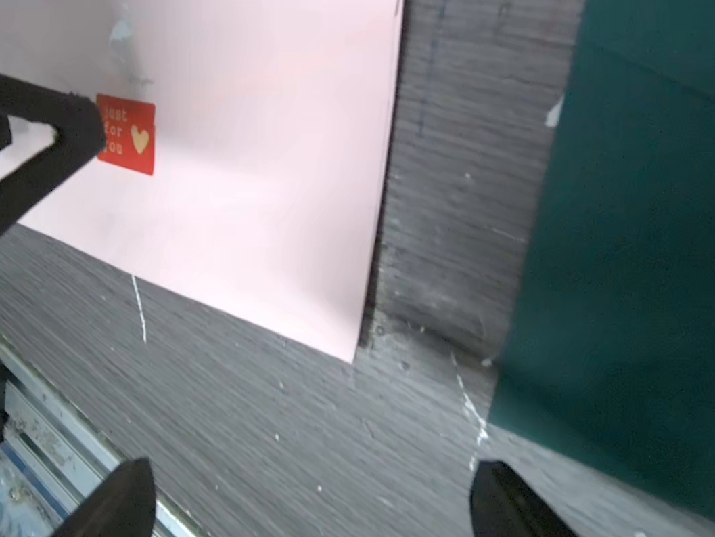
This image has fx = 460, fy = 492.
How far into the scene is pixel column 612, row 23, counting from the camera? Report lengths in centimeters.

9.4 cm

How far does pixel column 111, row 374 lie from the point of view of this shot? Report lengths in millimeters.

216 mm

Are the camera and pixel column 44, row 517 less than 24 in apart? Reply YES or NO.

YES

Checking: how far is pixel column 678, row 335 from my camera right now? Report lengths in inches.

4.1 in

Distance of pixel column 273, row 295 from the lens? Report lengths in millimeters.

155 mm

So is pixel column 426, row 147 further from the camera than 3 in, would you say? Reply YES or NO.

YES

